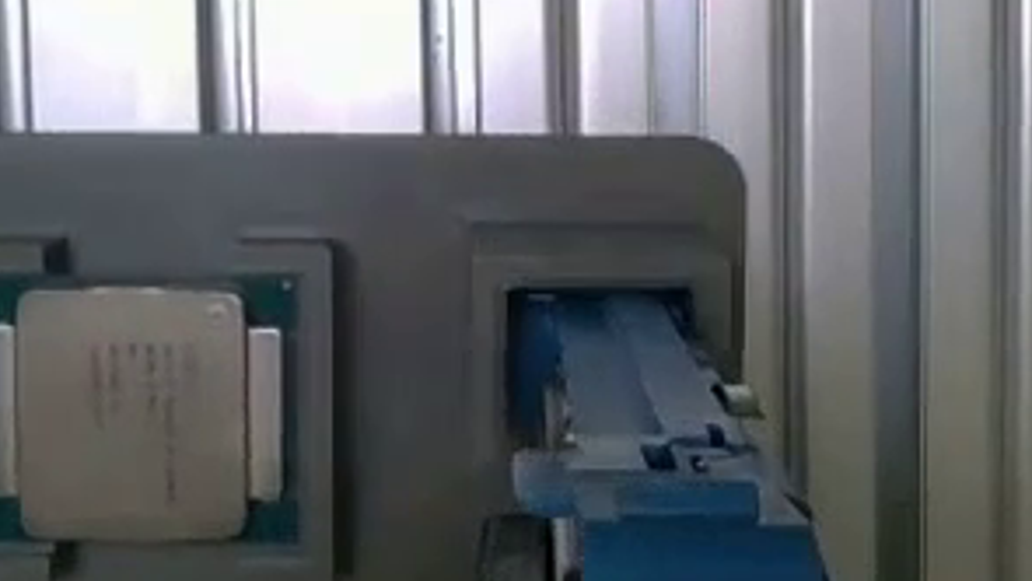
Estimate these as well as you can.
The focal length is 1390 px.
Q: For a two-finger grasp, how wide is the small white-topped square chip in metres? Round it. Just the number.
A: 0.04
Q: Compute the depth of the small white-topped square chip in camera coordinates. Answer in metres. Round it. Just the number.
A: 0.23
